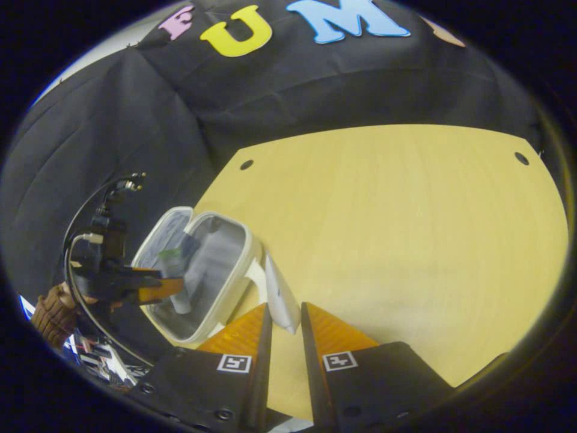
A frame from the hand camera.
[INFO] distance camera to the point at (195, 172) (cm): 107.0
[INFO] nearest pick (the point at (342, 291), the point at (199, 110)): point at (342, 291)
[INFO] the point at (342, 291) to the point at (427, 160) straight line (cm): 34.5
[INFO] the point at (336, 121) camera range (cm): 69.1
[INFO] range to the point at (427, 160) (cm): 31.8
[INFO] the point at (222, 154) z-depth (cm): 102.2
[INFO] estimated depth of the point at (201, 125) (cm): 87.9
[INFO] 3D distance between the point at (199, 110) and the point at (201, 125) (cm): 10.1
